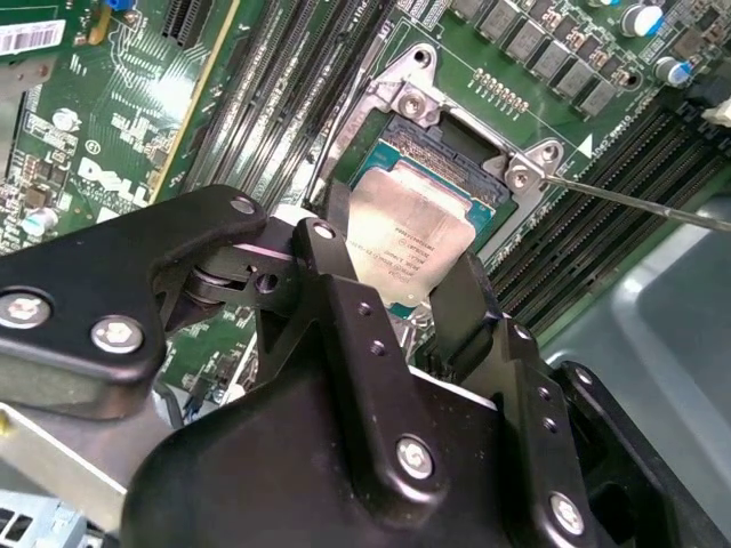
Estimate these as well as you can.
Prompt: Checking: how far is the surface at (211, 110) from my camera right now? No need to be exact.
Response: 14 centimeters

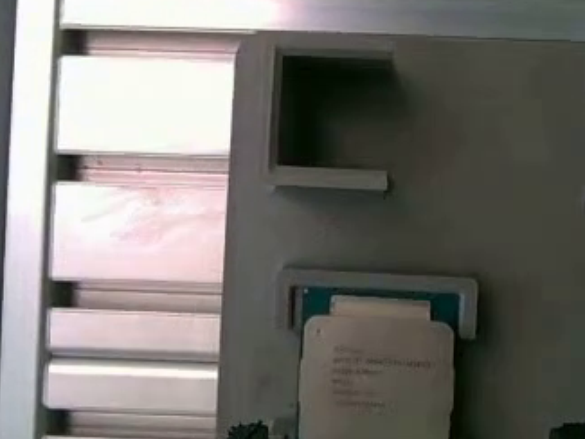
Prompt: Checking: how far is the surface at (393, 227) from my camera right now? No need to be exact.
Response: 22 centimeters

